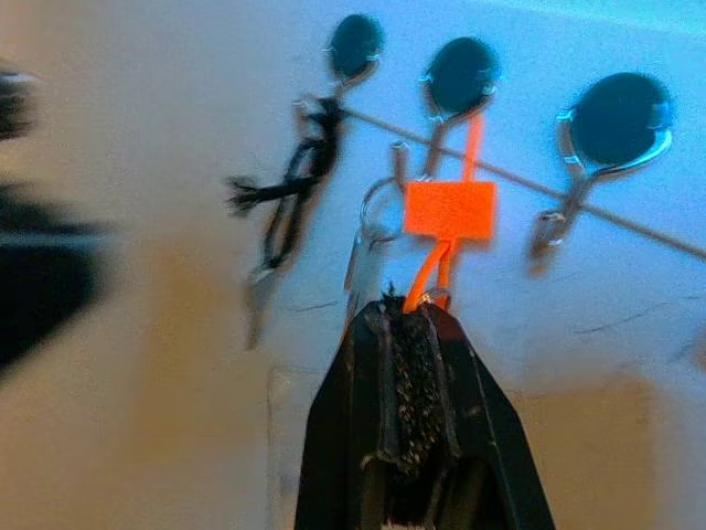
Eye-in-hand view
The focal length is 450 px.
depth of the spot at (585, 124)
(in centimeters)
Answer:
That's 10.4 centimeters.
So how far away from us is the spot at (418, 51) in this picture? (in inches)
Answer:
The depth is 5.2 inches.
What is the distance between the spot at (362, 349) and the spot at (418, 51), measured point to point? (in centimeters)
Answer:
About 9.3 centimeters, straight-line.
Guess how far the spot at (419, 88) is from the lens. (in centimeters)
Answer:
Close to 13.1 centimeters.
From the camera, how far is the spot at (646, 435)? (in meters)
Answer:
Somewhere near 0.097 meters.
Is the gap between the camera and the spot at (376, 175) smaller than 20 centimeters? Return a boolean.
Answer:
true
